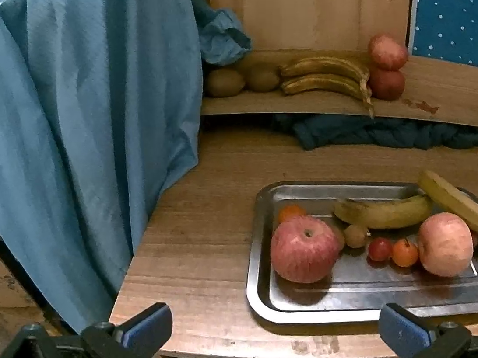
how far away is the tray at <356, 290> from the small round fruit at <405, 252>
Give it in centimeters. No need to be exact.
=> about 6 cm
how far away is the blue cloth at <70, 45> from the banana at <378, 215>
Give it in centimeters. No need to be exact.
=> about 37 cm
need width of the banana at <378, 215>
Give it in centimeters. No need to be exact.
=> about 3 cm
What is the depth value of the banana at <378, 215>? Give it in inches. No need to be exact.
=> about 14 in
